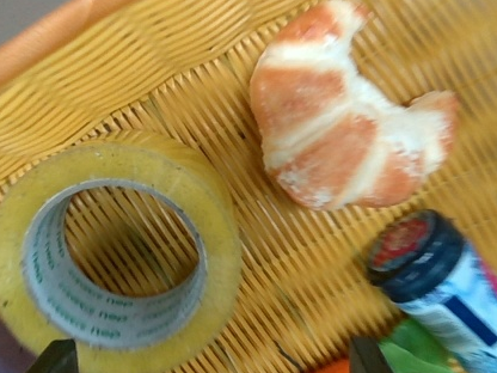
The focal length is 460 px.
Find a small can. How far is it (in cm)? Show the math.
Position in the image: (431, 273)
Opposite edges: (429, 328), (488, 265)
Size in the image = sqrt((488 - 429)^2 + (328 - 265)^2) = 86 px
Actual size: about 4.1 cm
Depth = focal length * actual size / size in the image = 460 * 4.1 / 86 = 21.9 cm
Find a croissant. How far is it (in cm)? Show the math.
Position in the image: (339, 145)
Opposite edges: (269, 45), (417, 189)
Size in the image = sqrt((417 - 269)^2 + (189 - 45)^2) = 206 px
Actual size: about 9.2 cm
Depth = focal length * actual size / size in the image = 460 * 9.2 / 206 = 20.5 cm
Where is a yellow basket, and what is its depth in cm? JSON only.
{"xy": [155, 49], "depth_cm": 20.1}
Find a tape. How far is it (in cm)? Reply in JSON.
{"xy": [129, 336], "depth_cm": 21.9}
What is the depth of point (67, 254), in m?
0.24
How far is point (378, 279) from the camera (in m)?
0.23
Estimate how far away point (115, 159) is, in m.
0.19
